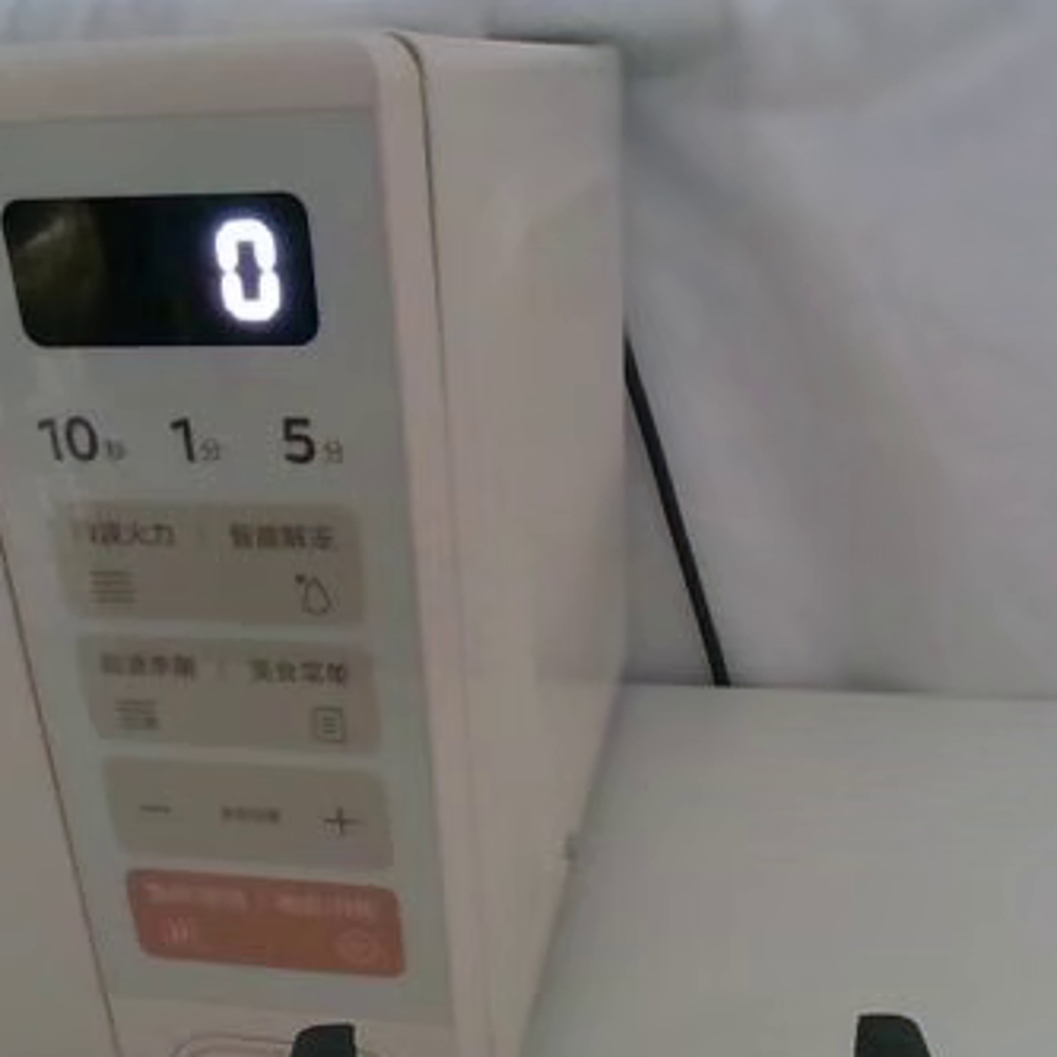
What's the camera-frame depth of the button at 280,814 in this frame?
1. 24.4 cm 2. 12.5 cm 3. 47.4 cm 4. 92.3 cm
1
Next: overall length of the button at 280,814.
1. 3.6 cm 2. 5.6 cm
2
